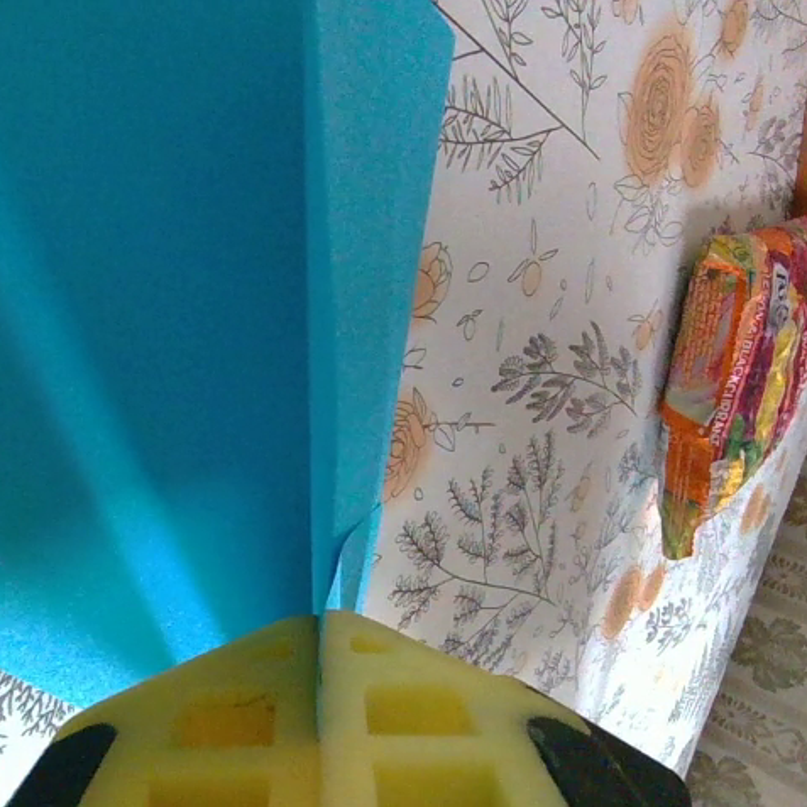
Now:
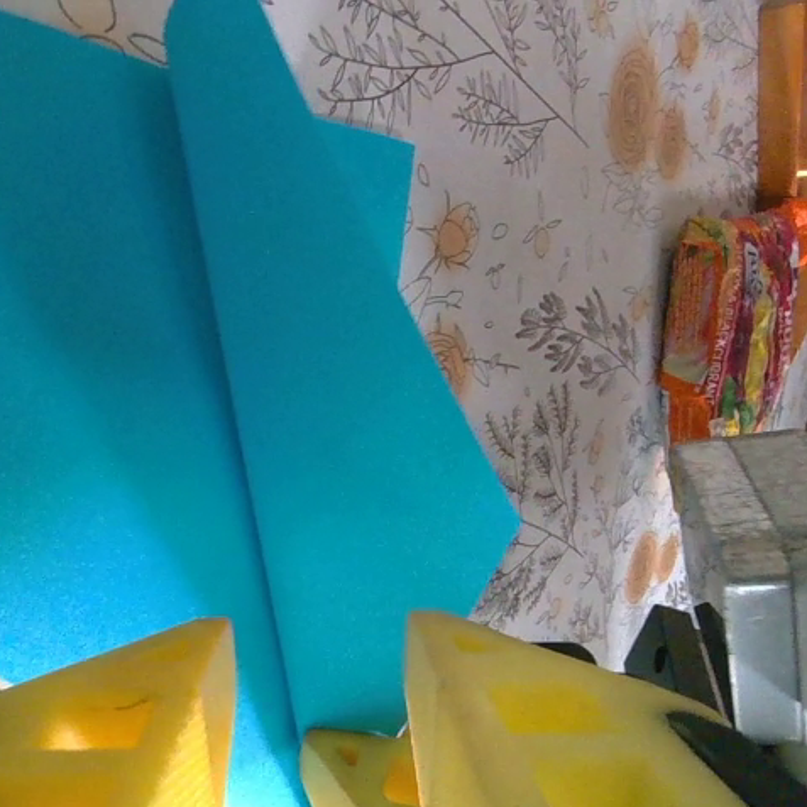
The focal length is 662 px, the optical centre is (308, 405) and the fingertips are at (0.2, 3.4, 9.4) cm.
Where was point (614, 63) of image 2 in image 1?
[641, 54]
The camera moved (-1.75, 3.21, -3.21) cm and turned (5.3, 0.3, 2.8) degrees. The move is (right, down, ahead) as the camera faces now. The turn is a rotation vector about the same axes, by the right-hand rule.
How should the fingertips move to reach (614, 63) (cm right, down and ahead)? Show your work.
Same point in image 1: (641, 54)
Lens distortion: small
With the camera's turn undone = (641, 54) rotated by (-5.3, -0.3, -2.8) degrees = (607, 115)
Parallax in y = 115 − 63 = 52 px
Pixels from centre = 115 − 405 = -290 px
Depth = (focal length × move down − pixels from centre × move ahead) / parallax = (662 × 3.21 − (-290) × (-3.21)) / 52 = (2125.02 − 930.9) / 52 = 1194.12 / 52 = 23.0 cm
Right of the camera ≈ 10.8 cm
Down from the camera ≈ -12.0 cm
From the fingertips = (right, down, depth) − fingertips = (10.8, -12.0, 23.0) − (0.2, 3.4, 9.4) = (10.6, -15.4, 13.6) cm
Would closing now pinch that exact spot? no
